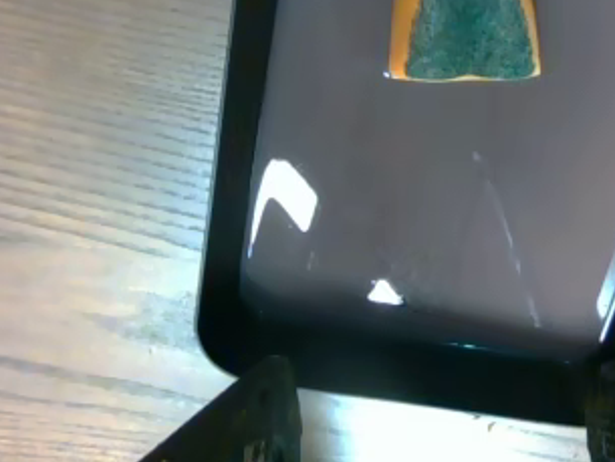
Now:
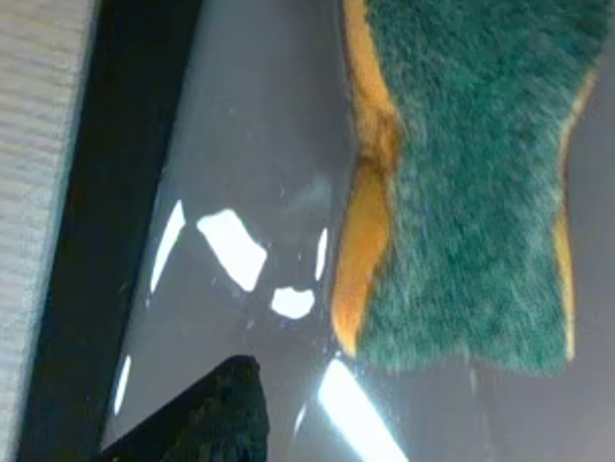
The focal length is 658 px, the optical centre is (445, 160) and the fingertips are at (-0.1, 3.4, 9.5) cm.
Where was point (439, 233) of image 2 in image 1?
out of view
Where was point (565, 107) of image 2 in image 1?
out of view
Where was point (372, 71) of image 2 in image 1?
out of view
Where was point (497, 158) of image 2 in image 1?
out of view
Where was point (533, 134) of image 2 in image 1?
out of view
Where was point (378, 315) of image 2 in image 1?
[415, 45]
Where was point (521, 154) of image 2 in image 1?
out of view
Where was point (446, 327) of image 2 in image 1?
[459, 57]
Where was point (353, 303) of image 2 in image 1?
[402, 49]
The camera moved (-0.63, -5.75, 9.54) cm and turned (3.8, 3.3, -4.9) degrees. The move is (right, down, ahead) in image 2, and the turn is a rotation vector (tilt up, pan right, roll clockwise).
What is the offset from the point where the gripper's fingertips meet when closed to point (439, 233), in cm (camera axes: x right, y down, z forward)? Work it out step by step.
In image 1: out of view, so can't triangulate
Estimated depth ≈ 13.1 cm
Right of the camera = (x - centre x) * depth / focal length = (439 - 445) * 13.1 / 658 = -0.1 cm
Down from the camera = (y - centre y) * depth / focal length = (233 - 160) * 13.1 / 658 = 1.5 cm
Offset = (right, down, depth) - fingertips = (-0.1, 1.5, 13.1) - (-0.1, 3.4, 9.5) = (0.0, -1.9, 3.6) cm
Would the fingertips close on that exact spot? no
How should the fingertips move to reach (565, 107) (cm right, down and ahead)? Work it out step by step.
In image 1: out of view, so can't triangulate
Estimated depth ≈ 12.6 cm
Right of the camera = (x - centre x) * depth / focal length = (565 - 445) * 12.6 / 658 = 2.3 cm
Down from the camera = (y - centre y) * depth / focal length = (107 - 160) * 12.6 / 658 = -1.0 cm
Offset = (right, down, depth) - fingertips = (2.3, -1.0, 12.6) - (-0.1, 3.4, 9.5) = (2.4, -4.4, 3.1) cm
Would the fingertips close on that exact spot? no
